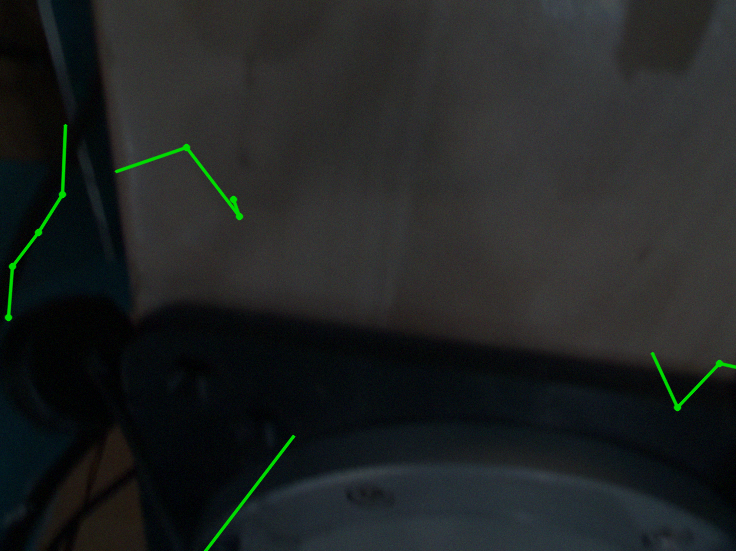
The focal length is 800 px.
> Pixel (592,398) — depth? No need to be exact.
0.14 m
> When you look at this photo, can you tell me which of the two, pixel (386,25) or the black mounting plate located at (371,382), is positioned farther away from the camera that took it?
the black mounting plate located at (371,382)
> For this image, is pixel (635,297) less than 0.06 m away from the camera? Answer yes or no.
no
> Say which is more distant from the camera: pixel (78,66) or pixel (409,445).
pixel (78,66)
